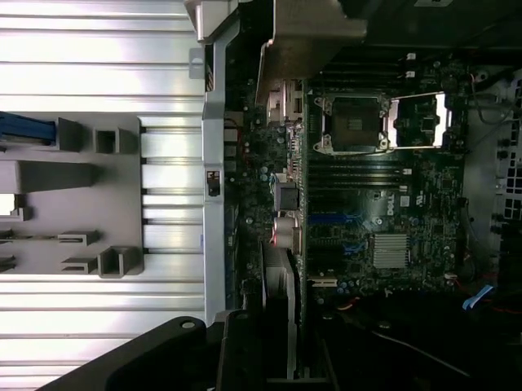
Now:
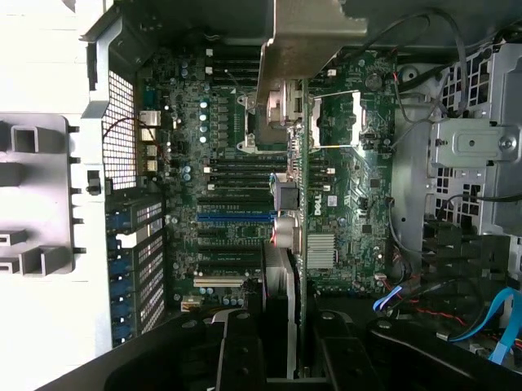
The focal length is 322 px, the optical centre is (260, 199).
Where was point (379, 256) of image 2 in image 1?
[451, 255]
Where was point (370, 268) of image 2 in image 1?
[440, 268]
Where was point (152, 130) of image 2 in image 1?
[235, 131]
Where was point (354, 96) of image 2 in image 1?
[438, 98]
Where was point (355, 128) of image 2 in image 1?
[438, 129]
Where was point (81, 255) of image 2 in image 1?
[151, 255]
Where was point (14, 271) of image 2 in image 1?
[89, 272]
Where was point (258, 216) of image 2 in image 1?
[332, 216]
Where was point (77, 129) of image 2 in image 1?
[147, 129]
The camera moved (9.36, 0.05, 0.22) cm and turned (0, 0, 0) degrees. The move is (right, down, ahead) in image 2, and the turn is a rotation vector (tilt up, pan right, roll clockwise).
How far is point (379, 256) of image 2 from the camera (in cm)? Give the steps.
In image 1: (451, 255)
Lens distortion: small
Corrected for the turn = (451, 255) rotated by (0, 0, 0) degrees = (451, 255)
Disparity in x = 451 − 379 = 72 px
Pixels from centre = 451 − 260 = 191 px
Depth = (focal length × move right − pixels from centre × move ahead) / disparity = (322 × 9.36 − 191 × 0.22) / 72 = (3013.92 − 42.02) / 72 = 2971.9 / 72 = 41.3 cm
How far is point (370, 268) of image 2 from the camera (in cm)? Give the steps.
In image 1: (440, 268)
Lens distortion: small
Corrected for the turn = (440, 268) rotated by (0, 0, 0) degrees = (440, 268)
Disparity in x = 440 − 370 = 70 px
Pixels from centre = 440 − 260 = 180 px
Depth = (focal length × move right − pixels from centre × move ahead) / disparity = (322 × 9.36 − 180 × 0.22) / 70 = (3013.92 − 39.6) / 70 = 2974.32 / 70 = 42.5 cm
